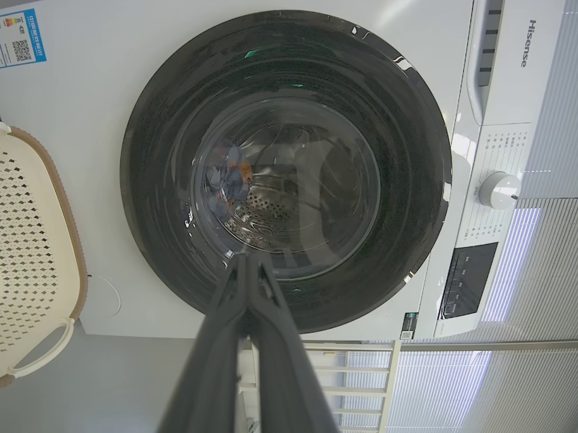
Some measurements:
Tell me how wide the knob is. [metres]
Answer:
0.052 m
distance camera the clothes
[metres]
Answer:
0.532 m
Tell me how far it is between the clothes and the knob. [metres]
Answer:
0.410 m
